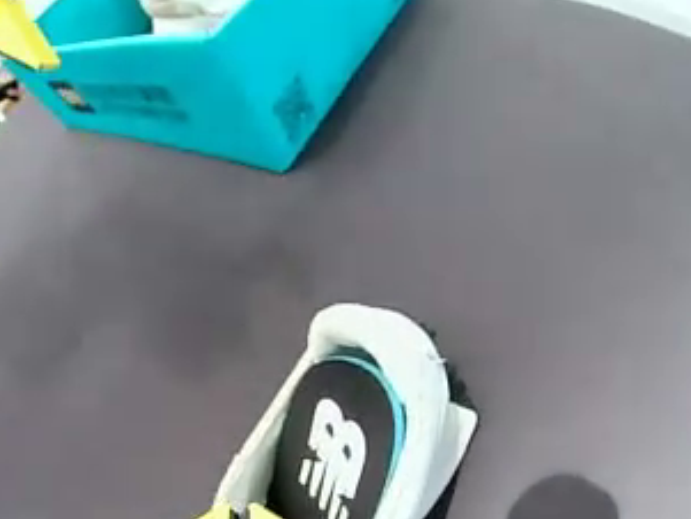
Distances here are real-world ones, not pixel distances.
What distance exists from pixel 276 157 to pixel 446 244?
14.9 cm

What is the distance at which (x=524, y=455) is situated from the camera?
0.247 metres

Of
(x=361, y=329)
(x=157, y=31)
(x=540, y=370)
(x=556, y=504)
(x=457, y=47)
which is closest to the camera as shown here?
(x=361, y=329)

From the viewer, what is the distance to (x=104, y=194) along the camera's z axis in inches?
17.52

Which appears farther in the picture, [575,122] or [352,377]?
[575,122]

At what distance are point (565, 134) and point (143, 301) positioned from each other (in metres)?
0.364

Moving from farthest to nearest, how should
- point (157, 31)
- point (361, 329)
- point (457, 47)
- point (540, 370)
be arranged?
point (157, 31), point (457, 47), point (540, 370), point (361, 329)

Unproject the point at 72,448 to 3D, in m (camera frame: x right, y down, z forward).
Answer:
(-0.208, 0.144, 0.308)

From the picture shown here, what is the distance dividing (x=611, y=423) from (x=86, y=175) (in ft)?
1.739

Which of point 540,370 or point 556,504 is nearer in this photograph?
point 556,504

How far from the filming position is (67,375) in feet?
1.131

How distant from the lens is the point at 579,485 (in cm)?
23.0

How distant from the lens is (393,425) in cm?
18.2

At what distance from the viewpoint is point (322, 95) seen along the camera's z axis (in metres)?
0.395

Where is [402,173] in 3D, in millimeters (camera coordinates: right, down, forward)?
(45, -65, 363)

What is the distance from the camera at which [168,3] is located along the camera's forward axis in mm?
476

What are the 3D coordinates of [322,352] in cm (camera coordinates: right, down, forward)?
(-0.9, 3.9, 20.2)

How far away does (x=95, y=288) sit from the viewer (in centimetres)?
38.4

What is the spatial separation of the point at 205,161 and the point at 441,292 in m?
0.246

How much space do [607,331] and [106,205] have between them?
44.1 cm

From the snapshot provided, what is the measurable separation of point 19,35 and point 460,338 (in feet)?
0.910

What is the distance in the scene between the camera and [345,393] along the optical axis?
0.642 feet

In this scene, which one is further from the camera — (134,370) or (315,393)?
(134,370)
